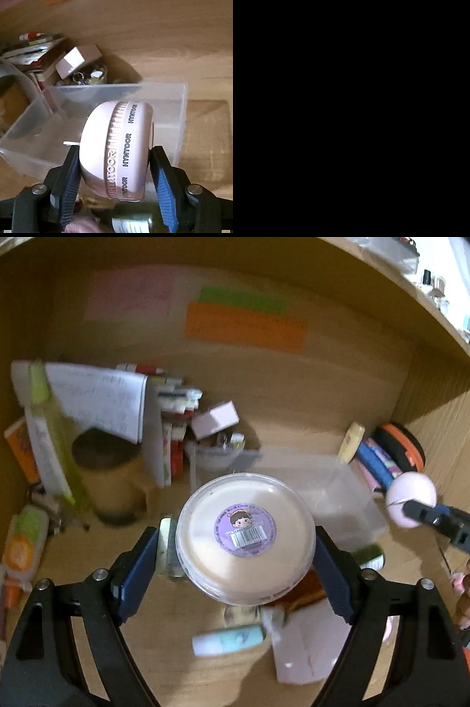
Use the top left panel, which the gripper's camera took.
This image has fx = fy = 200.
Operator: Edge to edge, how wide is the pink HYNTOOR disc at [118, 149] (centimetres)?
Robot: 3.6 cm.
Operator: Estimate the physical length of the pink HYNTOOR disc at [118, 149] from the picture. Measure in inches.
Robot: 2.2 in.
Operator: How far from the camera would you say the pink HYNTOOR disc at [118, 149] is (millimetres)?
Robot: 96 mm.
